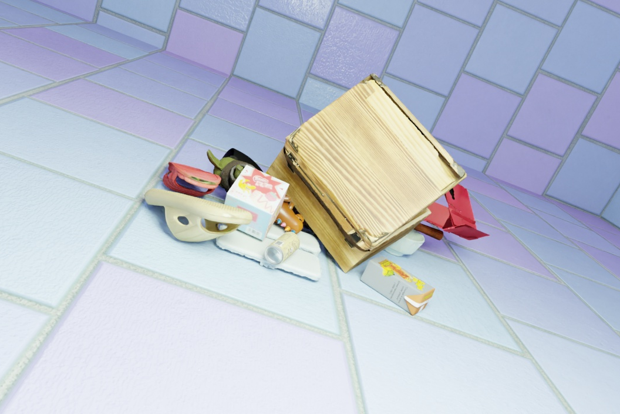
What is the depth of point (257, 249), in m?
1.023
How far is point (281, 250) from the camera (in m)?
0.945
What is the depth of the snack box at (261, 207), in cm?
101.0
